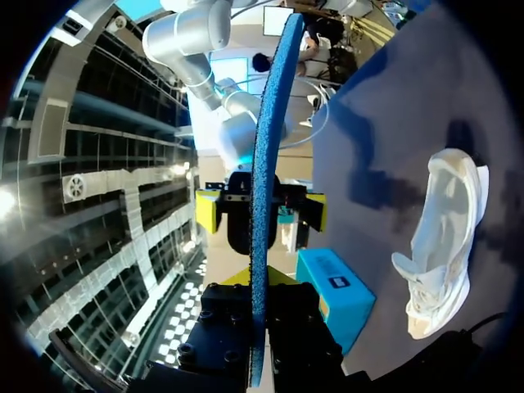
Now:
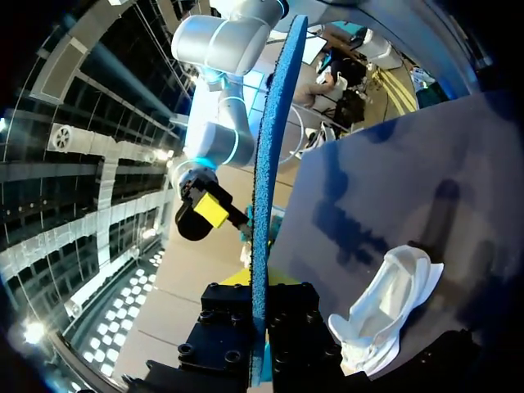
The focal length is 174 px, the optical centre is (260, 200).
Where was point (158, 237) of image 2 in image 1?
[198, 247]
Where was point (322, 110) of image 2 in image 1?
[317, 75]
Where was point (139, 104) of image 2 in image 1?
[139, 130]
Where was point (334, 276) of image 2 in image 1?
[381, 223]
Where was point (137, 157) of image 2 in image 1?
[155, 179]
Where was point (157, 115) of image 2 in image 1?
[161, 134]
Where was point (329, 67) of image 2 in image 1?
[306, 32]
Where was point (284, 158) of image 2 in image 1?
[295, 131]
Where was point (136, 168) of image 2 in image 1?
[158, 189]
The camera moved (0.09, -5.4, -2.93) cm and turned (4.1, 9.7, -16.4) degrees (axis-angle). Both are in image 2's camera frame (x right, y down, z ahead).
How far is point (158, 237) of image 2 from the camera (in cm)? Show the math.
Match in image 1: (198, 247)
Lens distortion: too large to triangulate
Estimated depth ~ 720.9 cm
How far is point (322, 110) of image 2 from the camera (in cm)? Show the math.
Match in image 1: (317, 75)
Lens distortion: too large to triangulate
Estimated depth ~ 186.9 cm
